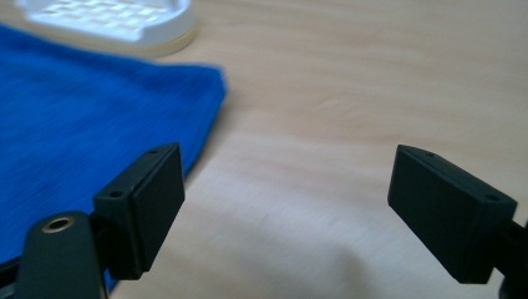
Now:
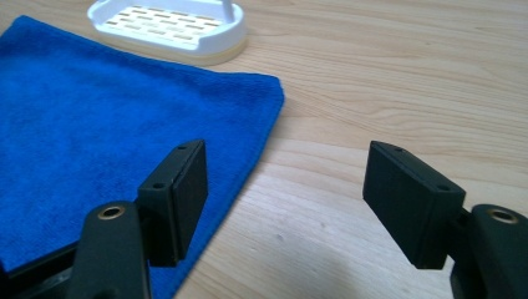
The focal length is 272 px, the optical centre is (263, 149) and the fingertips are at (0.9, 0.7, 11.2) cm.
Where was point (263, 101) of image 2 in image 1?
[204, 94]
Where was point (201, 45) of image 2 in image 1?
[144, 35]
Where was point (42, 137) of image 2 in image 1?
out of view
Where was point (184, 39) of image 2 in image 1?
[129, 28]
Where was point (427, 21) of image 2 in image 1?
[379, 10]
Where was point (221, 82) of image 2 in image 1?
[160, 75]
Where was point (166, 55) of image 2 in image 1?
[108, 46]
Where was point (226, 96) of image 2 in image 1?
[165, 89]
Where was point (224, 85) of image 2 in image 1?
[164, 77]
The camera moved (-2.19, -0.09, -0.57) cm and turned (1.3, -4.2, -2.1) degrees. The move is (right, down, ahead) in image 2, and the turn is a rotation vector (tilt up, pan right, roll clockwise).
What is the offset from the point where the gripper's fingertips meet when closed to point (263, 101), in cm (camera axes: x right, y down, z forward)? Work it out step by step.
Match in image 1: (204, 94)
Lens distortion: small
Corrected for the turn = (204, 94) rotated by (-1.3, 4.2, 2.1) degrees = (227, 99)
Shift in x = 227 − 263 = -36 px
Pixels from centre = 227 − 263 = -36 px
Depth = (focal length × move right − pixels from centre × move ahead) / shift = (272 × (-2.19) − (-36) × (-0.57)) / (-36) = (-595.68 − 20.52) / (-36) = -616.2 / (-36) = 17.1 cm
Right of the camera = (x − centre x) × depth / focal length = (263 − 263) × 17.1 / 272 = 0.0 cm
Down from the camera = (y − centre y) × depth / focal length = (101 − 149) × 17.1 / 272 = -3.0 cm
Offset = (right, down, depth) − fingertips = (0.0, -3.0, 17.1) − (0.9, 0.7, 11.2) = (-0.9, -3.7, 5.9) cm
If I closed now, would that point be between the fingertips? no
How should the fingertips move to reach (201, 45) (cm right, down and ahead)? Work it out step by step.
Match in image 1: (144, 35)
Lens distortion: small
Corrected for the turn = (144, 35) rotated by (-1.3, 4.2, 2.1) degrees = (172, 41)
Shift in x = 172 − 201 = -29 px
Pixels from centre = 172 − 263 = -91 px
Depth = (focal length × move right − pixels from centre × move ahead) / shift = (272 × (-2.19) − (-91) × (-0.57)) / (-29) = (-595.68 − 51.87) / (-29) = -647.55 / (-29) = 22.3 cm
Right of the camera = (x − centre x) × depth / focal length = (201 − 263) × 22.3 / 272 = -5.1 cm
Down from the camera = (y − centre y) × depth / focal length = (45 − 149) × 22.3 / 272 = -8.5 cm
Offset = (right, down, depth) − fingertips = (-5.1, -8.5, 22.3) − (0.9, 0.7, 11.2) = (-6.0, -9.2, 11.1) cm
If I closed now, would that point be between the fingertips? no
